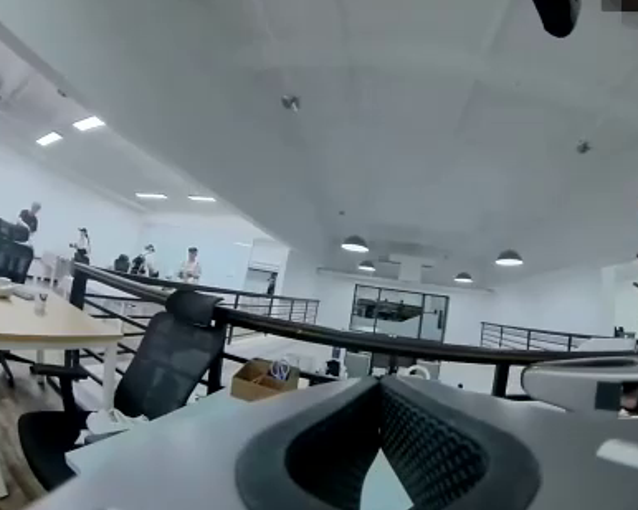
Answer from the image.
The direct distance between the surface at (207, 296) and the surface at (409, 93) works out to 2.91 m.
Given the surface at (207, 296) and the surface at (214, 154), the farther one from the lens is the surface at (214, 154).
A straight line from the surface at (412, 70) to the surface at (209, 121) would be 2.28 m long.
The z-distance from the camera to the surface at (356, 167) is 4.03 m.
The surface at (412, 70) has a depth from the camera of 2.20 m.
From the lens, the surface at (356, 51) is about 2.19 m away.
